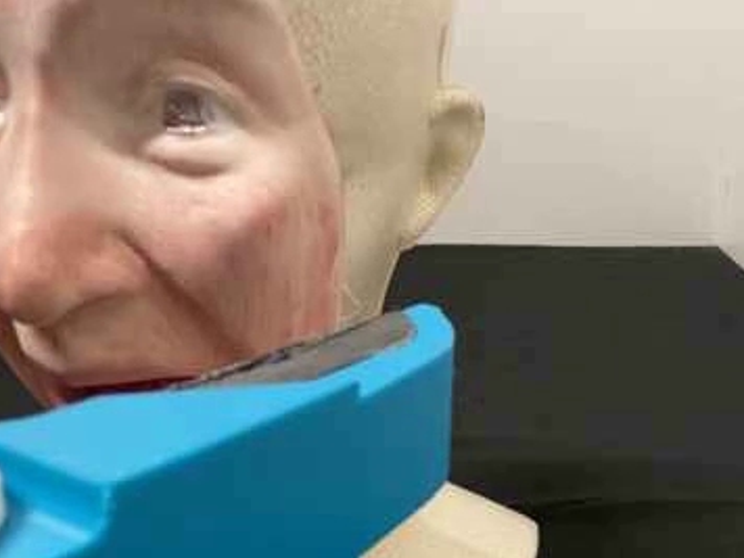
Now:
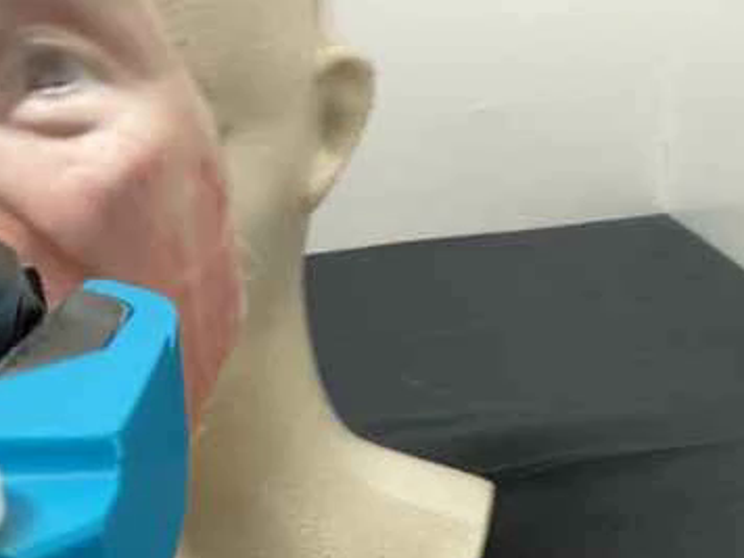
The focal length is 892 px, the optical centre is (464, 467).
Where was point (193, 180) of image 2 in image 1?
[312, 227]
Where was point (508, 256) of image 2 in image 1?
[558, 272]
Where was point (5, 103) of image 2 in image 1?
[139, 136]
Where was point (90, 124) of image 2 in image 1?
[223, 167]
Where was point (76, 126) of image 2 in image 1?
[208, 167]
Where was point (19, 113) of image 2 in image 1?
[153, 148]
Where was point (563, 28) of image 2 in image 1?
[639, 49]
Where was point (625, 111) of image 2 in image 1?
[691, 140]
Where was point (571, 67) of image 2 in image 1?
[643, 90]
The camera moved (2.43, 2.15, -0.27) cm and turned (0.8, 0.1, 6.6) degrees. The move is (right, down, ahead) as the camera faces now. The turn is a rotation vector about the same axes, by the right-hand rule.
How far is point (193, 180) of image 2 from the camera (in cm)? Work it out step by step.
Same point in image 1: (312, 227)
Lens distortion: small
Corrected for the turn = (312, 227) rotated by (-0.8, -0.1, -6.6) degrees = (285, 259)
Disparity in x = 285 - 193 = 92 px
Pixels from centre = 285 - 464 = -179 px
Depth = (focal length * move right - pixels from centre * move ahead) / disparity = (892 * 2.43 - (-179) * (-0.27)) / 92 = (2167.56 - 48.33) / 92 = 2119.23 / 92 = 23.0 cm
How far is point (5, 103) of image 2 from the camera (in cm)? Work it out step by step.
Same point in image 1: (139, 136)
Lens distortion: too large to triangulate
Estimated depth ~ 21.8 cm
